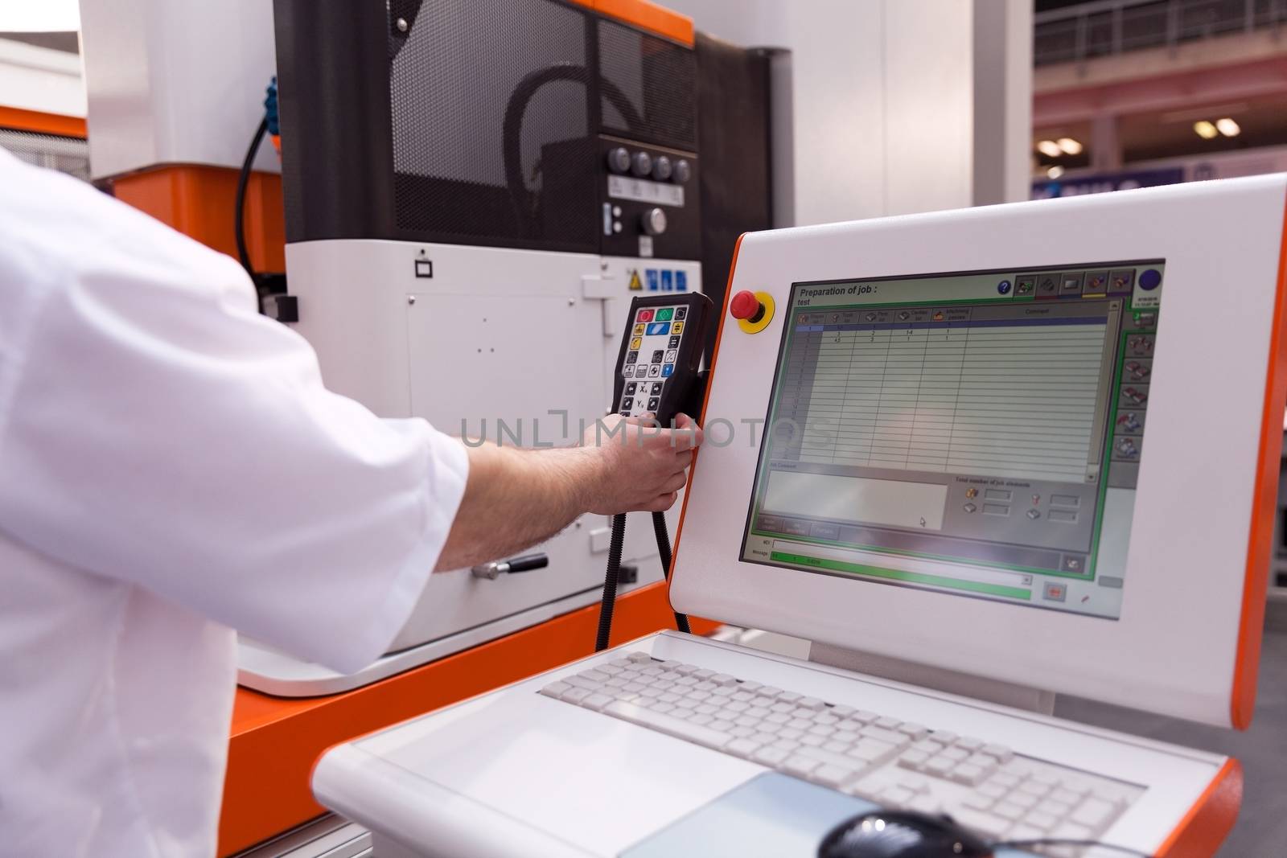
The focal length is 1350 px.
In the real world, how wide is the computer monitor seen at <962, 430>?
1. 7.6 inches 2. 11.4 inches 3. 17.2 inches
2
